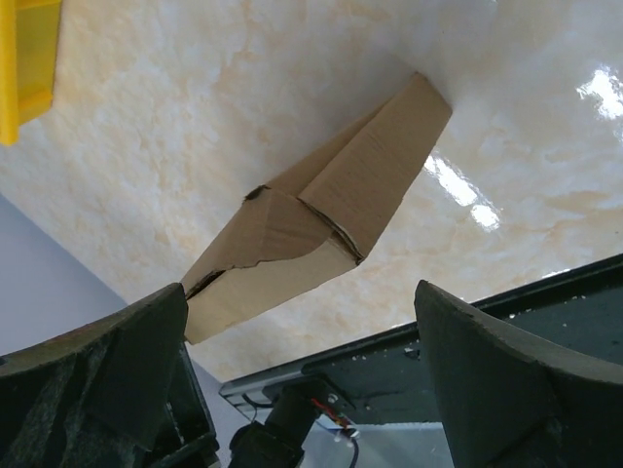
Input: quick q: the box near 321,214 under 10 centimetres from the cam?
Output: nope
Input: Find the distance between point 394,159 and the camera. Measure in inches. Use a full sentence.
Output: Along the camera's viewing axis, point 394,159 is 6.5 inches out.
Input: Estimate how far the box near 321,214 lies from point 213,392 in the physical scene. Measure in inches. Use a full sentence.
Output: Between point 213,392 and the box near 321,214, the distance is 30.9 inches.
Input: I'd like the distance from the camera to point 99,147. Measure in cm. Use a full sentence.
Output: The z-distance from the camera to point 99,147 is 42.9 centimetres.
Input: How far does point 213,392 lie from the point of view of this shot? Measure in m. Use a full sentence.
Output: Point 213,392 has a depth from the camera of 0.810 metres.
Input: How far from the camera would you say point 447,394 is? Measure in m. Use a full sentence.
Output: The distance between the lens and point 447,394 is 0.116 metres.
